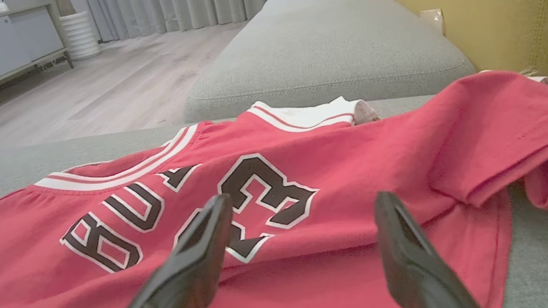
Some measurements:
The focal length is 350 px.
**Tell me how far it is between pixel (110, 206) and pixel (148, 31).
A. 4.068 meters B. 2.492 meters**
A.

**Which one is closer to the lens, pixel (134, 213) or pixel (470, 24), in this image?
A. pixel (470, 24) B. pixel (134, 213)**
B.

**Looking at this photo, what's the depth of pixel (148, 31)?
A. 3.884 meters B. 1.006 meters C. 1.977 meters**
A.

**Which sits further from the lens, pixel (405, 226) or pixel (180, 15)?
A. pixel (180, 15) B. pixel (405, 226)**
A.

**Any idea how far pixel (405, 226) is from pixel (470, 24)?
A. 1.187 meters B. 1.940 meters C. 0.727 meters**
C.

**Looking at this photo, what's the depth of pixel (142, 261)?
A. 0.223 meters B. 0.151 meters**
A.

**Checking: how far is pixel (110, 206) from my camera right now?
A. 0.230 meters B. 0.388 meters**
A.

